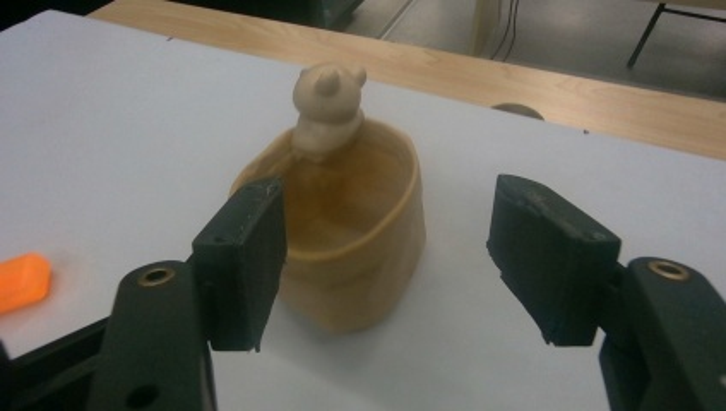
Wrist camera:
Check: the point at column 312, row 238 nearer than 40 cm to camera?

Yes.

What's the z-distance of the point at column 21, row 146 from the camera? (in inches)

Around 11.4 in.

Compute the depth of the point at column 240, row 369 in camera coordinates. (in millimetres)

Around 175 mm.

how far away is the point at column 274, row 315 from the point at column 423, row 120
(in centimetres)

Around 17.6 cm.

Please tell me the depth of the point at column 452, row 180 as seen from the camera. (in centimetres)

Around 24.2 cm.

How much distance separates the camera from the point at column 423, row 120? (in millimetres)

Around 281 mm.

